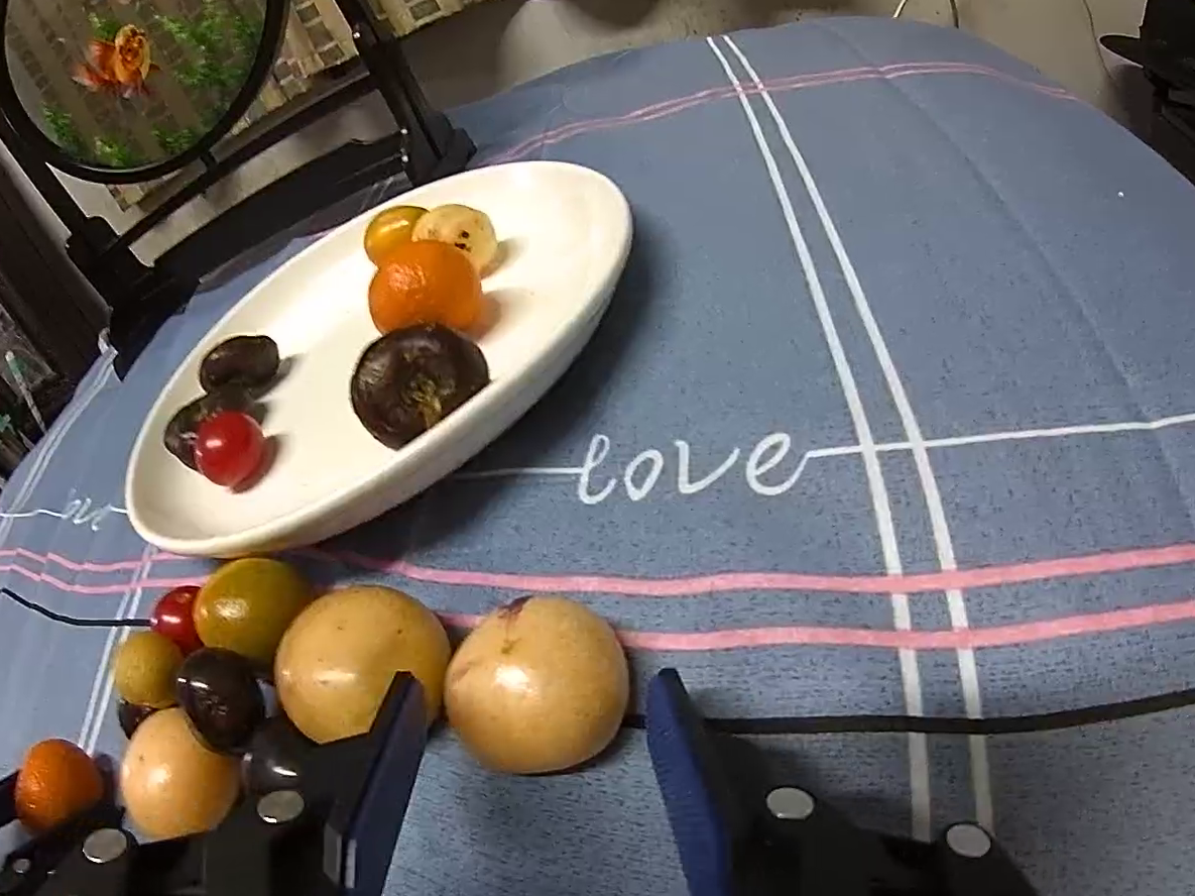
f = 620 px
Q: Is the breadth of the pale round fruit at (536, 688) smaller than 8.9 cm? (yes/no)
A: yes
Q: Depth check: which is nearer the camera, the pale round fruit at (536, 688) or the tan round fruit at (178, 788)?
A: the pale round fruit
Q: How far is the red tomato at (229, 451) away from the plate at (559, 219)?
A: 17.8 cm
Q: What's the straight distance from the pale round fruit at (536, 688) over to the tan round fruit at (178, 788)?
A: 11.6 cm
